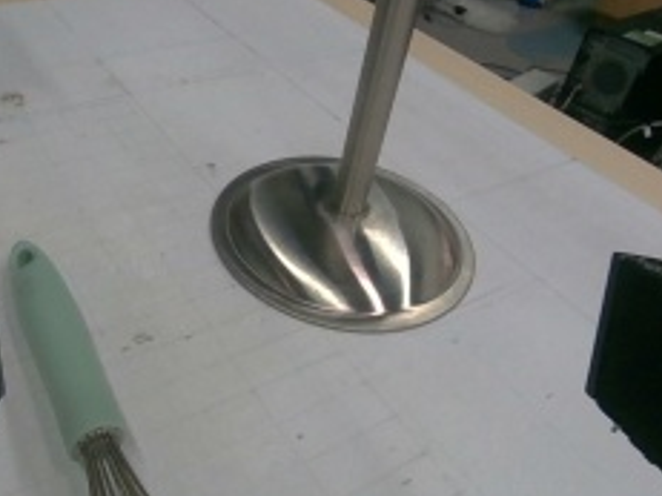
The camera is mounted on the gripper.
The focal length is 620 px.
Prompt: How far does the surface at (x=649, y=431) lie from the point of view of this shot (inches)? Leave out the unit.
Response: 3.6

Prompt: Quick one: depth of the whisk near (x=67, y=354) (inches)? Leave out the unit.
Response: 9.1

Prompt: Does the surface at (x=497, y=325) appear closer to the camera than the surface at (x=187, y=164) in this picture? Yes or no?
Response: Yes

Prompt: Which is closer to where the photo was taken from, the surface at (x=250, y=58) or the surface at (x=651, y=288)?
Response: surface at (x=651, y=288)

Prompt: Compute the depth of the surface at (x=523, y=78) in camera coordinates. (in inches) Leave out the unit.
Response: 71.1

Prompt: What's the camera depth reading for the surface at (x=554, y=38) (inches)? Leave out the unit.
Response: 99.2

